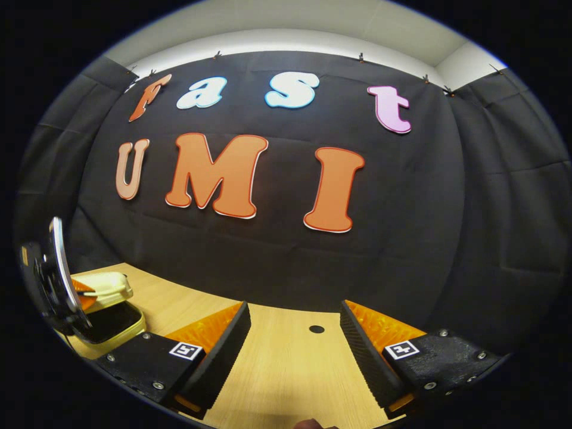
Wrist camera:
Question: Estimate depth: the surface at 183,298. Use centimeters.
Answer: roughly 61.2cm

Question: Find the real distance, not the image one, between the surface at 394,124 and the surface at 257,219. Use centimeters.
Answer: roughly 65.2cm

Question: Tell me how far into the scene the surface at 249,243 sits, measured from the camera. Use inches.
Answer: roughly 25.5in

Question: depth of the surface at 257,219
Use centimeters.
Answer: roughly 63.9cm

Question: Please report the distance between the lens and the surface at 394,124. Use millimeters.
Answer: roughly 565mm

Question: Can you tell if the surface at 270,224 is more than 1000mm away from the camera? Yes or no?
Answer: no

